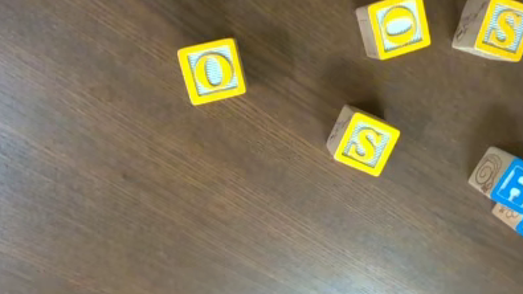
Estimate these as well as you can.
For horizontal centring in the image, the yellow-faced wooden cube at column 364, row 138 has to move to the left.
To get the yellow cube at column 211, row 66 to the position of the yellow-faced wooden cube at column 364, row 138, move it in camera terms 8.4 centimeters to the right, 3.7 centimeters down and 2.1 centimeters forward.
